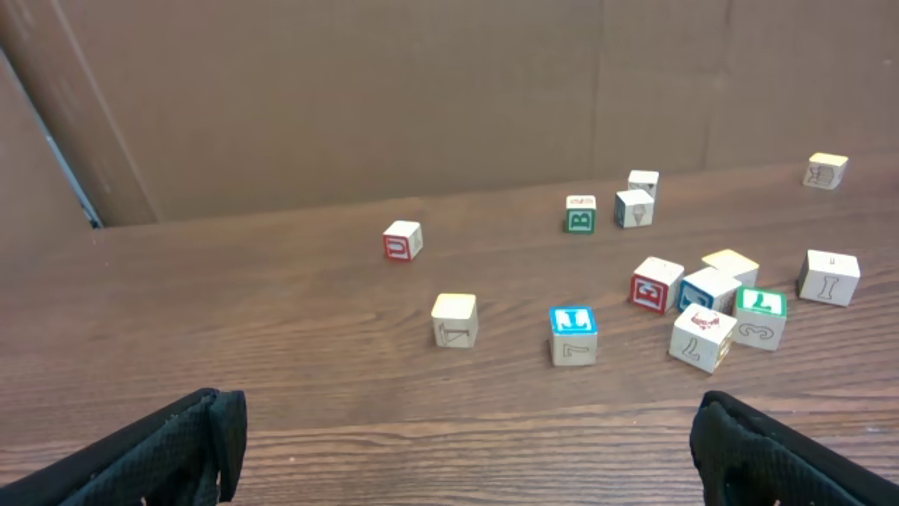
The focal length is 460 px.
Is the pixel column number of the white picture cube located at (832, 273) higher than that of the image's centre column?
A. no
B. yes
B
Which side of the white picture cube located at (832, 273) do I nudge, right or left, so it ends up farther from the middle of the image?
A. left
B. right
A
